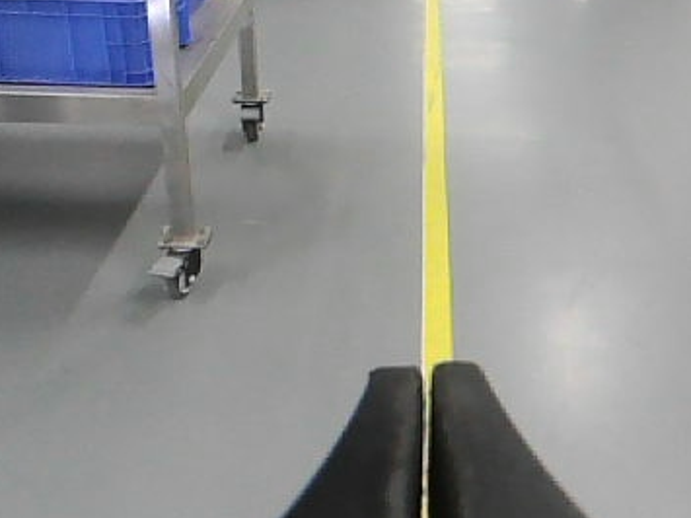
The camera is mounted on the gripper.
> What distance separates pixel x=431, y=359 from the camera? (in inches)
It's roughly 67.1 in from the lens.
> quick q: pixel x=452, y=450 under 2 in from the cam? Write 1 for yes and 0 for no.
0
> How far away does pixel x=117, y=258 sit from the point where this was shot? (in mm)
Looks like 2015 mm.
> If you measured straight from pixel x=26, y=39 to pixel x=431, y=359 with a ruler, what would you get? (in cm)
Estimated: 92.3 cm.
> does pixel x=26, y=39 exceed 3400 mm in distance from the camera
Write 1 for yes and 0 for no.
0
